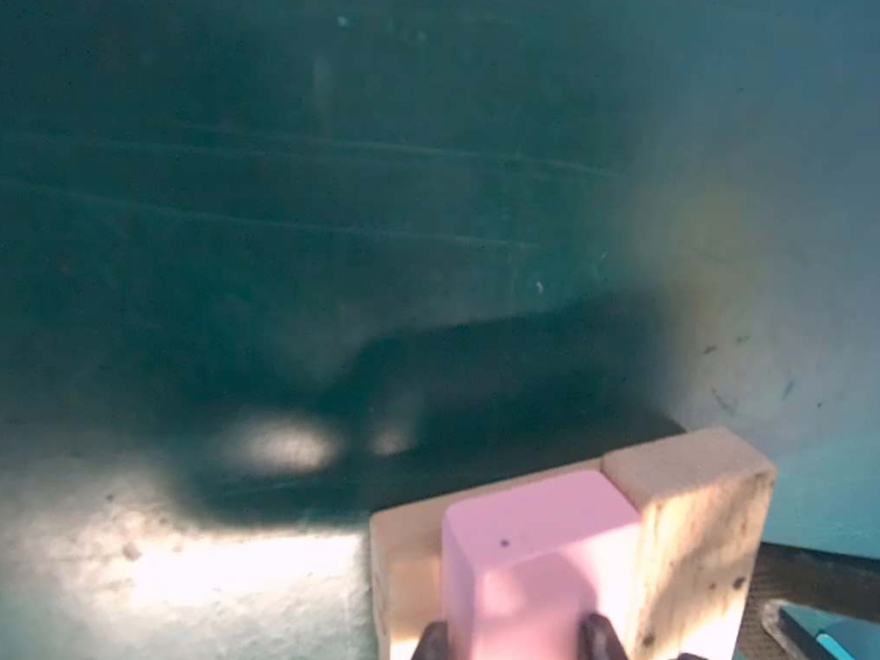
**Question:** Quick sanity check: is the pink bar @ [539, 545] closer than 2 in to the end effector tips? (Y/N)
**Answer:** Y

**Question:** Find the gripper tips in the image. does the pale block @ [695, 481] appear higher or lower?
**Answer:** higher

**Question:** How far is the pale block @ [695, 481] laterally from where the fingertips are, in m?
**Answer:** right by 0.032 m

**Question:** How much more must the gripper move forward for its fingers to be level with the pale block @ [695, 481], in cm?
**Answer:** ~1.5 cm

